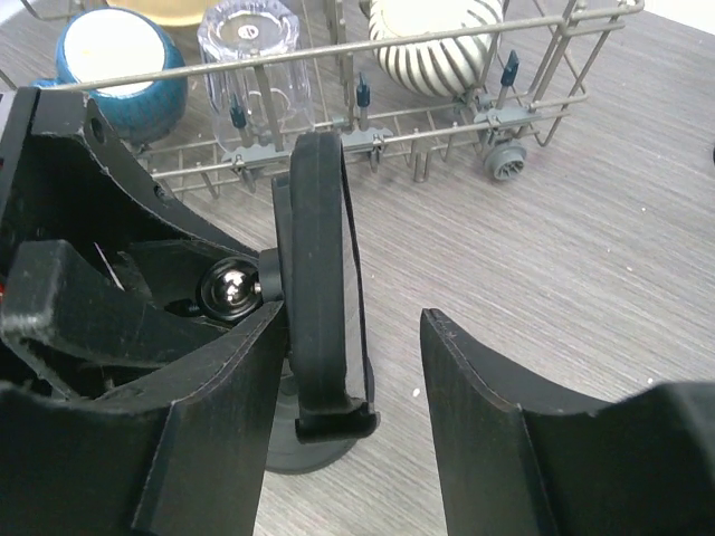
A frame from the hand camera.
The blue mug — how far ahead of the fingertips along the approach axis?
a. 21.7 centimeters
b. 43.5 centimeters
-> a
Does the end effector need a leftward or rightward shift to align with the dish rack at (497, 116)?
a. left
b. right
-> b
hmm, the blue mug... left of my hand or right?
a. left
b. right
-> a
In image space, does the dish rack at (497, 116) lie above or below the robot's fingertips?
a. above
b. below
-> a
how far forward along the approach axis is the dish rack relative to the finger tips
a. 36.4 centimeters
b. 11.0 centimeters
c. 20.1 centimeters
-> c
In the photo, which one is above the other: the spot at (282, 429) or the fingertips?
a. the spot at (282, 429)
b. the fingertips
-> b
